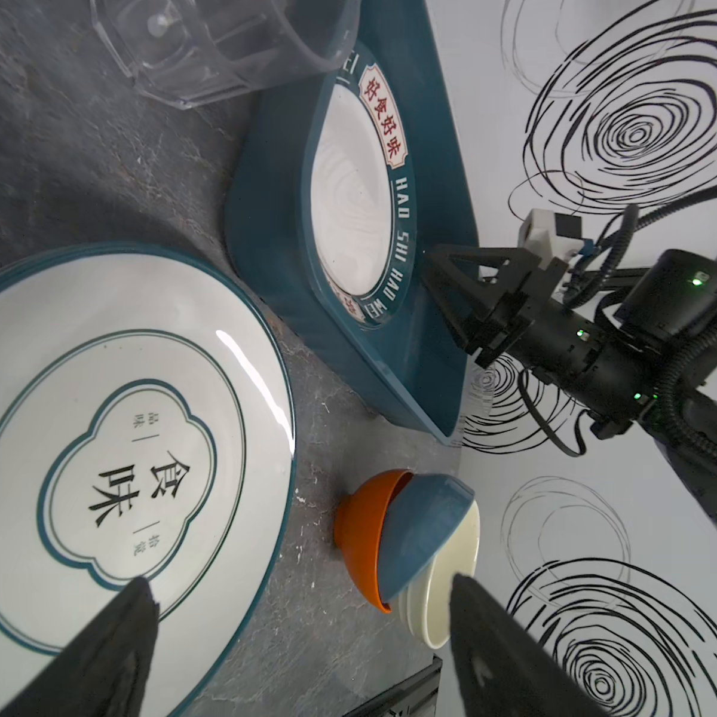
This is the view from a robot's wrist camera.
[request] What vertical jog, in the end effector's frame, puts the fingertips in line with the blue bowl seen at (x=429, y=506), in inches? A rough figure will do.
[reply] 6 inches down.
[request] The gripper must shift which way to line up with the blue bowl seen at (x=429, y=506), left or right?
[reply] Right.
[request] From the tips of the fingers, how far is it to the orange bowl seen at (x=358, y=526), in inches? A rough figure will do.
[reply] Approx. 10 inches.
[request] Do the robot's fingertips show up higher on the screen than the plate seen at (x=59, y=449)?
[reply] No.
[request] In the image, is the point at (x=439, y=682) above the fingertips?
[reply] No.
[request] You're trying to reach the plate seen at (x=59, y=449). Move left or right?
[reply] Left.
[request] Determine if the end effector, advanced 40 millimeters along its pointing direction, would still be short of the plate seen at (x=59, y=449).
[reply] Yes.
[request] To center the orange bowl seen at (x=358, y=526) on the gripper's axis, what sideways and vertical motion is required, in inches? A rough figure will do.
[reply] 2 inches to the right, then 7 inches down.
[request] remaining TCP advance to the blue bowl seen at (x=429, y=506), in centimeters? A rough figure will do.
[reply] Approx. 17 centimeters.
